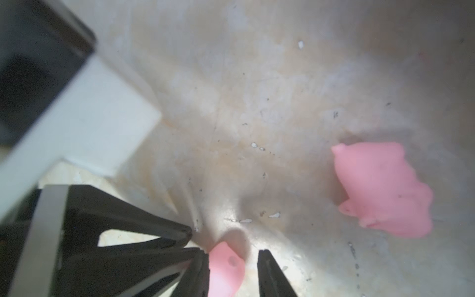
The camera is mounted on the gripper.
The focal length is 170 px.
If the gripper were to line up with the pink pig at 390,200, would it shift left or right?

Right.

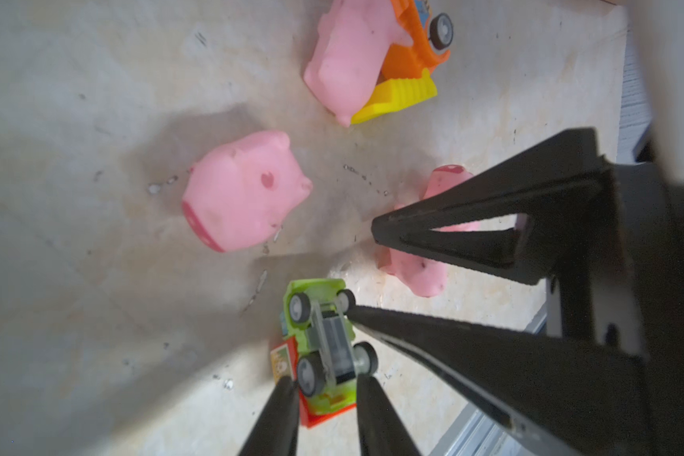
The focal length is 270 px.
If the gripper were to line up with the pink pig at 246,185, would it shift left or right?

Left.

